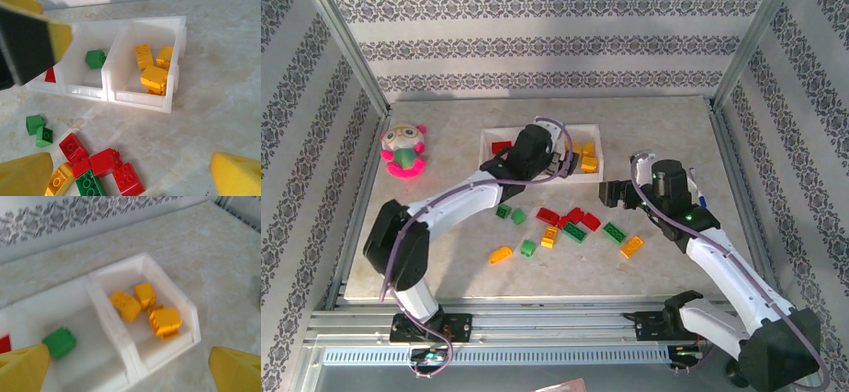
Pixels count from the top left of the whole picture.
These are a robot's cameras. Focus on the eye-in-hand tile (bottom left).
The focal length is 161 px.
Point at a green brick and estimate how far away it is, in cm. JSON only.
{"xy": [59, 341], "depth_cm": 25.4}
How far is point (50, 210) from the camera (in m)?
0.360
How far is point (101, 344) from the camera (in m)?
0.286
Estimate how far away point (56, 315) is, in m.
0.295
